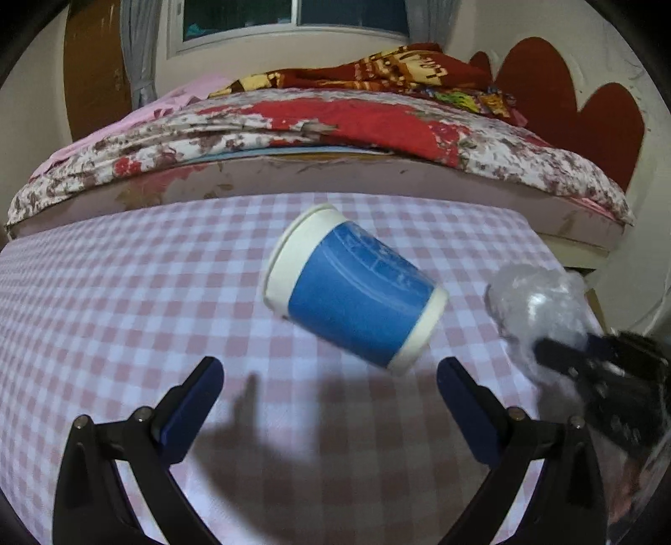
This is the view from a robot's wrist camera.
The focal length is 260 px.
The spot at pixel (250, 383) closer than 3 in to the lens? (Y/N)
N
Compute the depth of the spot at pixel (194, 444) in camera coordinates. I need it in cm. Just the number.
10.8
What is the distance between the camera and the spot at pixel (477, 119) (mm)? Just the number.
588
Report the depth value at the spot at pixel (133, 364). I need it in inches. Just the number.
5.3
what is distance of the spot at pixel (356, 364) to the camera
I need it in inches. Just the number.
5.8
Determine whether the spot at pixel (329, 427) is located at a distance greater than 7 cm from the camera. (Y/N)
Y
